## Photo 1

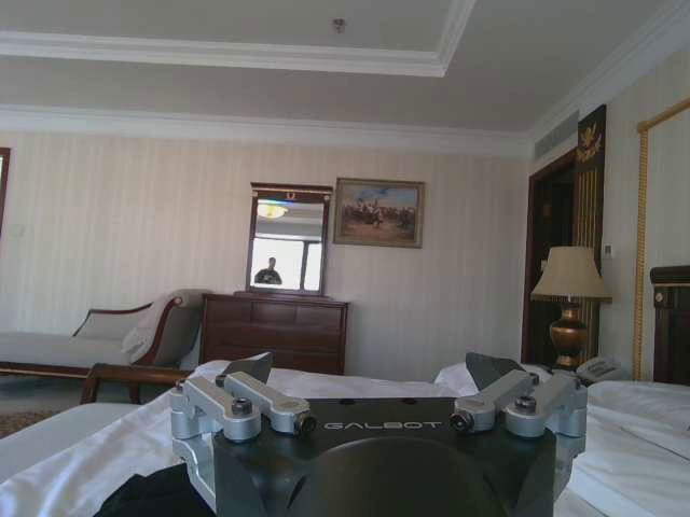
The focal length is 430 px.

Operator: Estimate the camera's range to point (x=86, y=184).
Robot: around 3.94 m
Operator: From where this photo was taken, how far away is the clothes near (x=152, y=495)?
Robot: around 0.66 m
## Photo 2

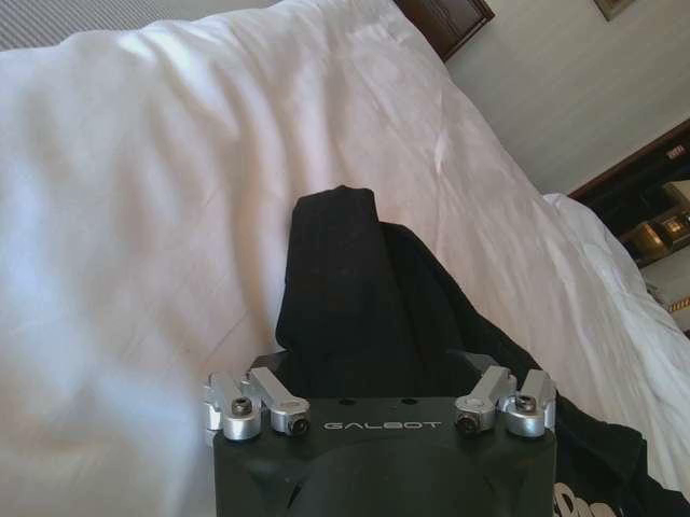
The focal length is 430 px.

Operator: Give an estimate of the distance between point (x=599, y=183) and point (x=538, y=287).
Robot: around 3.21 m
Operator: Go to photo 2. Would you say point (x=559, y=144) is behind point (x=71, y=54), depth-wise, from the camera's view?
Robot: yes
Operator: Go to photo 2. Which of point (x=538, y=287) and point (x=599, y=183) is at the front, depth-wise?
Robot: point (x=538, y=287)
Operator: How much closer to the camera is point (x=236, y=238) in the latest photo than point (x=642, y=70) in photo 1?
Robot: 2.12 m
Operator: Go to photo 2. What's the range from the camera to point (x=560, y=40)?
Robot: around 2.92 m
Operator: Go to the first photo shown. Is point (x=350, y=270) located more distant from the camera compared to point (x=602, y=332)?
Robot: yes
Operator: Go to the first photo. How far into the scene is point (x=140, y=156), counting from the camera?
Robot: around 3.95 m
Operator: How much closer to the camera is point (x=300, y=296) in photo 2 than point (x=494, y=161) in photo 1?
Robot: 3.65 m
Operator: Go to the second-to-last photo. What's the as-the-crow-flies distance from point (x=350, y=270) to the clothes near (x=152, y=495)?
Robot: around 3.22 m
